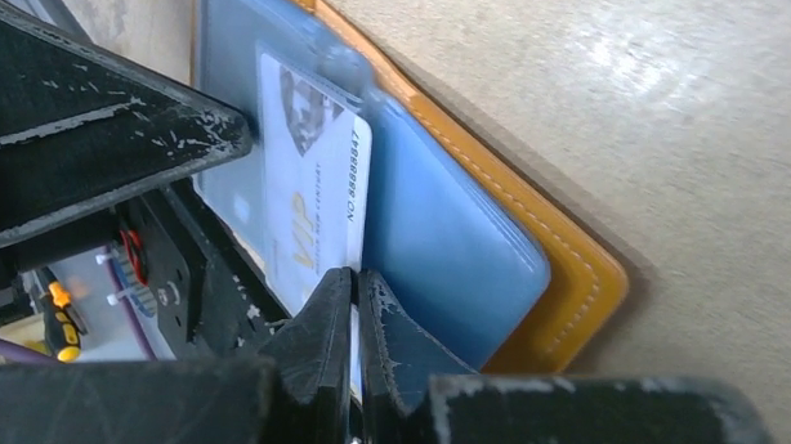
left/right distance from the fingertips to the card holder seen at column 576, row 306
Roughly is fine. Close to 4 centimetres to the right.
